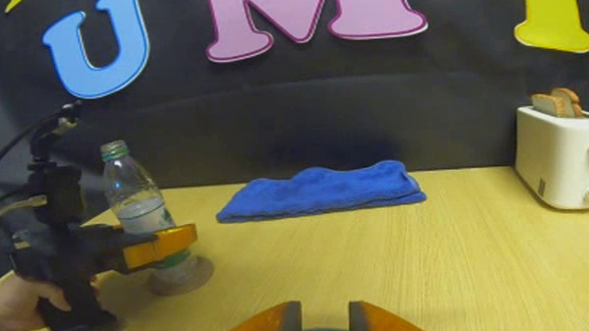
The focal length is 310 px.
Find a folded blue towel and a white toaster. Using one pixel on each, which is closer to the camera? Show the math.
Folded blue towel: at (322, 190), depth ≈ 55.6 cm
White toaster: at (570, 155), depth ≈ 31.8 cm
Comparison: 31.8 < 55.6
Answer: white toaster
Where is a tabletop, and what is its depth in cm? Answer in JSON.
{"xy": [479, 273], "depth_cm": 30.1}
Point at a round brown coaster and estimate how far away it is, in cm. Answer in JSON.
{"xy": [184, 278], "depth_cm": 36.5}
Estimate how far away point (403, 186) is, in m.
0.498
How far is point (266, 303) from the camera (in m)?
0.318
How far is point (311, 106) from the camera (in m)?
0.542
